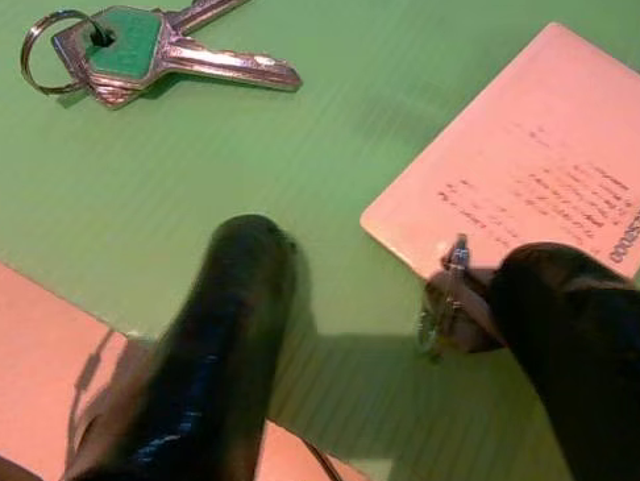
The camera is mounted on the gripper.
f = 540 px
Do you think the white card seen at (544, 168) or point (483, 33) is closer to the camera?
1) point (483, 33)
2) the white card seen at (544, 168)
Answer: 2
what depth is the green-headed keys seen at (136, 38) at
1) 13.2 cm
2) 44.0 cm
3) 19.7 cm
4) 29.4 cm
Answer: 1
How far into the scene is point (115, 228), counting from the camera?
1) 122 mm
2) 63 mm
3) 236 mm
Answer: 1
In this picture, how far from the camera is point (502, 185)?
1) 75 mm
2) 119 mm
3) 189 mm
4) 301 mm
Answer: 2
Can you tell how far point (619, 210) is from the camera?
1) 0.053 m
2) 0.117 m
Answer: 2
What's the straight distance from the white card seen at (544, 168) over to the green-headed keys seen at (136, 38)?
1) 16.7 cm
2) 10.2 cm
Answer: 2
